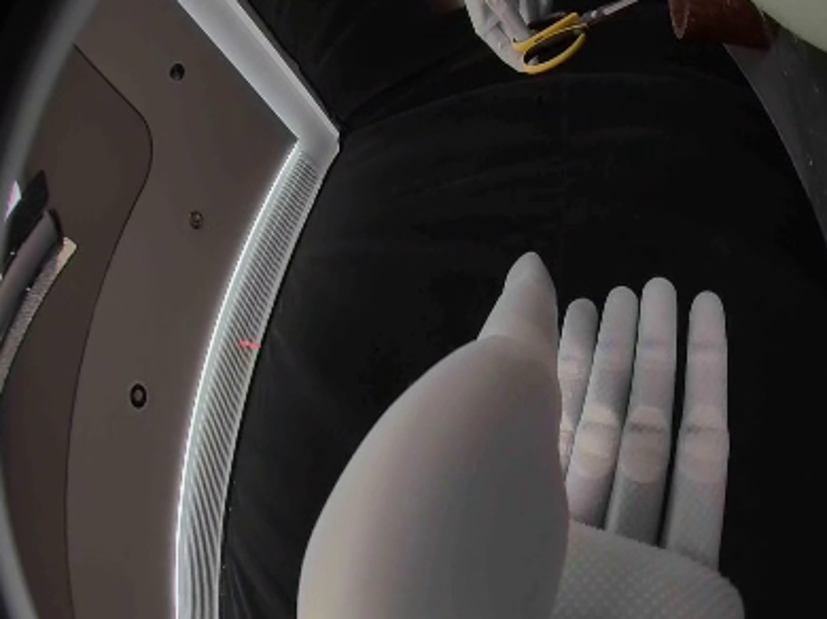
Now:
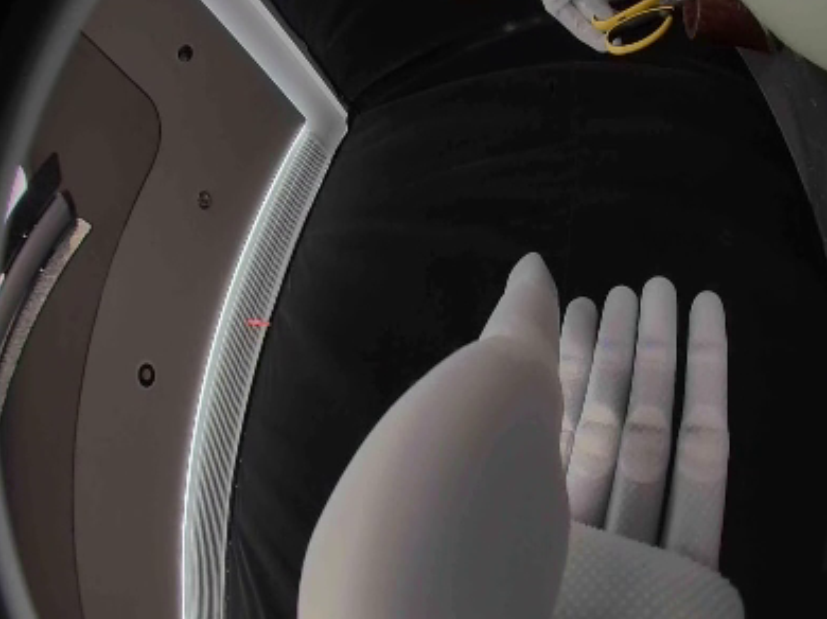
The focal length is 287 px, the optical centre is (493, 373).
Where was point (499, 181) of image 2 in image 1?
[489, 196]
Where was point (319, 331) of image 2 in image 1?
[310, 353]
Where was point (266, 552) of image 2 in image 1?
[260, 577]
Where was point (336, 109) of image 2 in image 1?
[327, 128]
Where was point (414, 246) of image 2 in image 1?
[404, 265]
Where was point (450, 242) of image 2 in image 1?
[440, 260]
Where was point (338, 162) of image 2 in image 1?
[329, 181]
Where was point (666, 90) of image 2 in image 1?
[656, 97]
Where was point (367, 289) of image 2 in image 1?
[358, 309]
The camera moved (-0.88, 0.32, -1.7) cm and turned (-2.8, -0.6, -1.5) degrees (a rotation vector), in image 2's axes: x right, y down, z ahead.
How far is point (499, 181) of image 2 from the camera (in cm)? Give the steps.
In image 1: (489, 196)
Lens distortion: too large to triangulate
Estimated depth ≈ 70.6 cm
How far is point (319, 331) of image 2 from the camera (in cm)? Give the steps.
In image 1: (310, 353)
Lens distortion: too large to triangulate
Estimated depth ≈ 85.3 cm
